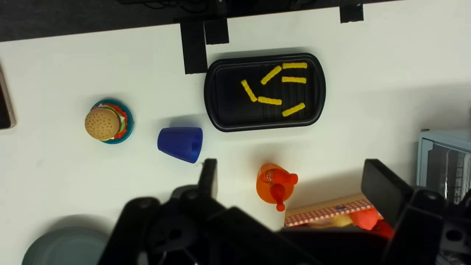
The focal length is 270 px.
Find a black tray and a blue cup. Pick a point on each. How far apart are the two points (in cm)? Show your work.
Black tray: pixel (237, 114), depth: about 59.7 cm
Blue cup: pixel (180, 139), depth: about 54.9 cm
Difference across the image: about 12.8 cm
Depth difference = 59.7 - 54.9 = 4.8 cm
Distance = sqrt(difference across the image^2 + depth difference^2) = sqrt(12.8^2 + 4.8^2) = 13.7 cm
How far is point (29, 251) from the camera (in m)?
0.642
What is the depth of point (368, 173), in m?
0.152
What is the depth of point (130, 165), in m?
0.619
